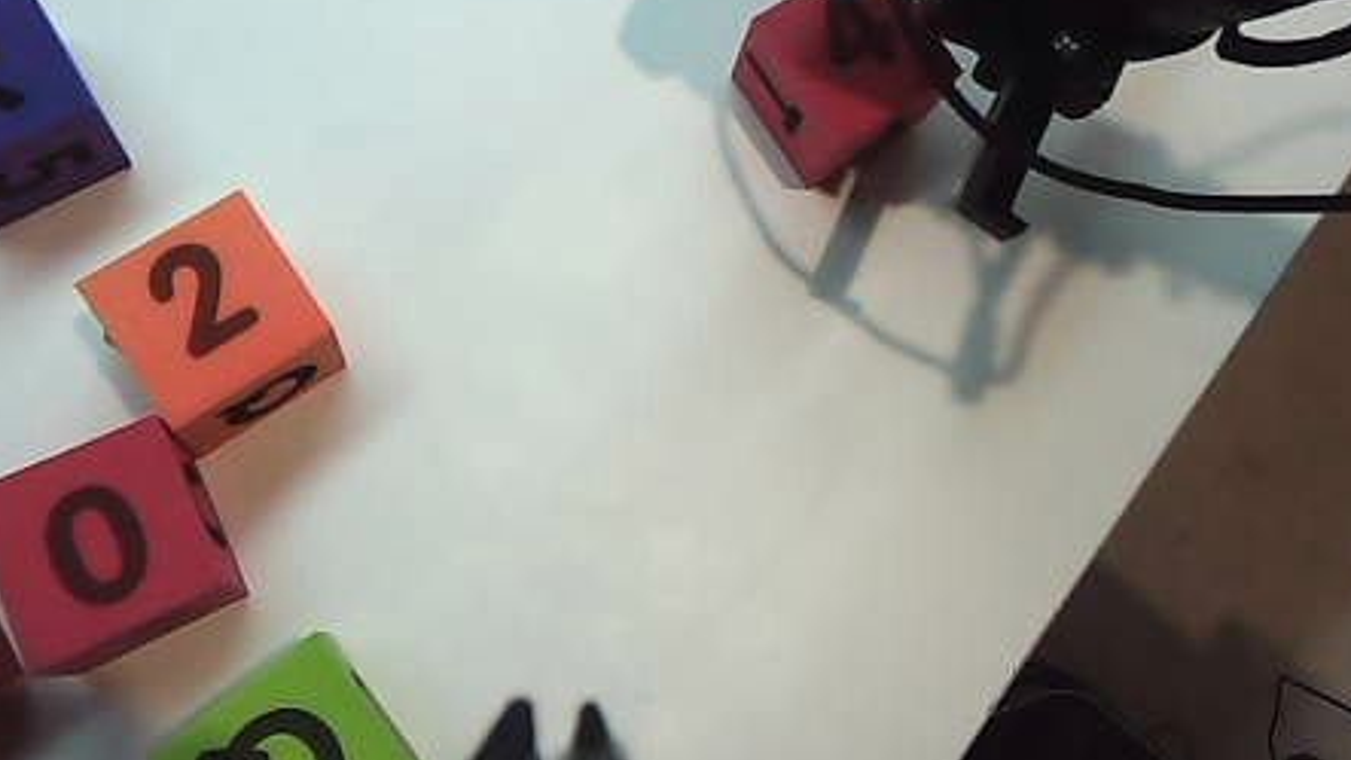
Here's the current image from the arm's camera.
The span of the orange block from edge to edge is 49 mm.
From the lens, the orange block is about 386 mm away.
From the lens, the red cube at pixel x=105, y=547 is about 363 mm away.
